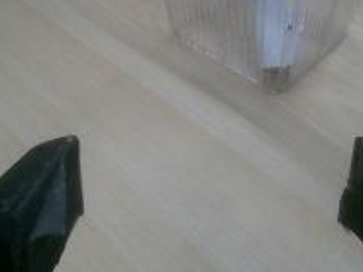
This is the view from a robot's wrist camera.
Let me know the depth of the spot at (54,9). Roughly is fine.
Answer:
Approximately 0.31 metres.
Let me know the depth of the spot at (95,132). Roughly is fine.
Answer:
Approximately 0.23 metres.
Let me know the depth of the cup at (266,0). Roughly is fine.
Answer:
Approximately 0.18 metres.
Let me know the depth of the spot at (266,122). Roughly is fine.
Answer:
Approximately 0.22 metres.
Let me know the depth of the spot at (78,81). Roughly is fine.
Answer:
Approximately 0.25 metres.
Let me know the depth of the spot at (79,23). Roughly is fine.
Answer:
Approximately 0.29 metres.
